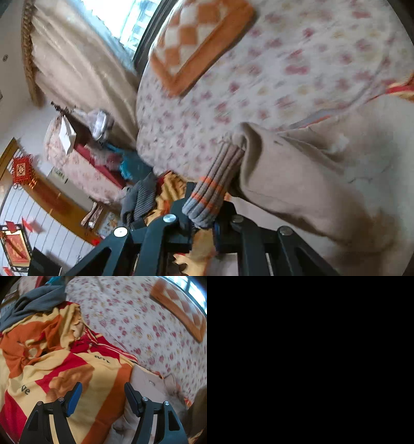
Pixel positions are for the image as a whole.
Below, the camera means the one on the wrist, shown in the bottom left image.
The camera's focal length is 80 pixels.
Question: distance from camera to the beige sweater seen at (146, 383)? Use inches. Leave out the unit.
Answer: 8.5

Question: Tell me how far into the scene point (135, 298) sits, measured from the camera. Use inches. Leave out the unit.
Answer: 10.2

Question: Could you tell me how far apart point (134, 370) and the beige sweater seen at (146, 383) really are? Use inches. Leave out the unit.
Answer: 2.2

Question: Can you tell how far point (74, 298) is from the camera? Use inches. Leave out the unit.
Answer: 13.3

Question: How far does point (46, 378) sit from point (74, 298)? Use inches. Leave out the unit.
Answer: 18.3

Question: closer one? point (134, 370) / point (46, 378)
Answer: point (46, 378)

Question: What's the camera's distance to point (167, 336)? Use inches. Leave out the unit.
Answer: 10.0

